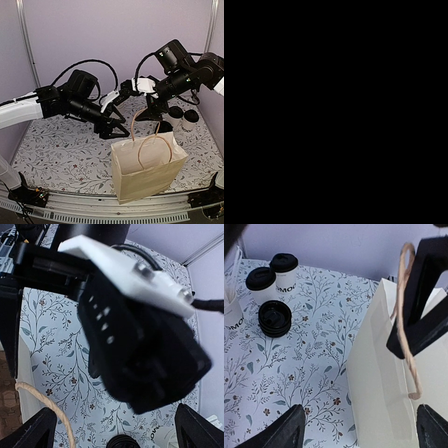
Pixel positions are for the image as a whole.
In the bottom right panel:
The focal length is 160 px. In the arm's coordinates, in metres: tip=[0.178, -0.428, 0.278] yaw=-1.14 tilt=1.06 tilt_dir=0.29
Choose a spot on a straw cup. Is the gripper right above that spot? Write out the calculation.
Straw cup: pixel (228, 315)
Going straight down, the gripper lands at: (332, 423)
Offset right in the picture ≈ -0.296 m
Offset up in the picture ≈ 0.200 m
Picture right, in the arm's axes = (cos(yaw), sin(yaw)) = (cos(-1.14), sin(-1.14)) = (0.418, -0.909)
Picture up, in the arm's axes = (-sin(yaw), cos(yaw)) = (0.909, 0.418)
Move = offset right * picture right + offset up * picture up = -0.296 * (0.418, -0.909) + 0.200 * (0.909, 0.418) = (0.058, 0.353) m
Target = tip + move = (0.178, -0.428) + (0.058, 0.353) = (0.236, -0.075) m
Length of the move = sqrt(0.058^2 + 0.353^2) = 0.358 m
Lined up (within 0.02 m)? 0.358 >= 0.02, so no
